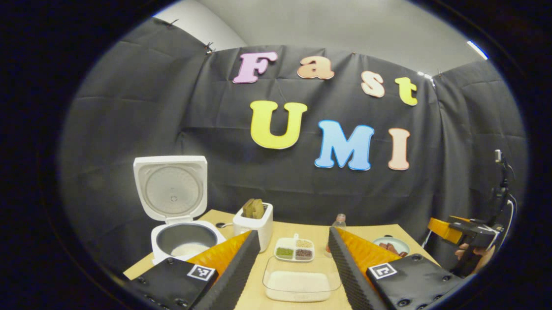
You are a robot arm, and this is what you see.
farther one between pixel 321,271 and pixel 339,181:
pixel 339,181
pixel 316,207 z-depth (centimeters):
93.0
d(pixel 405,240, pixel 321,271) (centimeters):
53.3
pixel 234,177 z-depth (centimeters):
99.3
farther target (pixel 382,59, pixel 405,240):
pixel 382,59
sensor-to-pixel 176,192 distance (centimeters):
44.9
